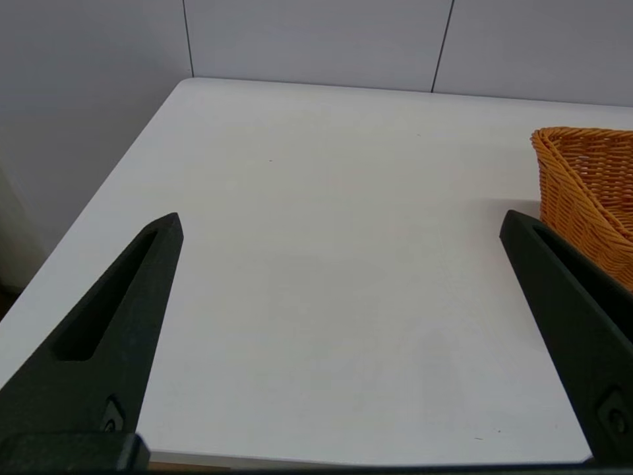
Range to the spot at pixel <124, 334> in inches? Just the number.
3.0

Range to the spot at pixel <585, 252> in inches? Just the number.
14.1

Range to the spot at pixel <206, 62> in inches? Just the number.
27.2

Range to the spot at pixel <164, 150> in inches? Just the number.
20.5

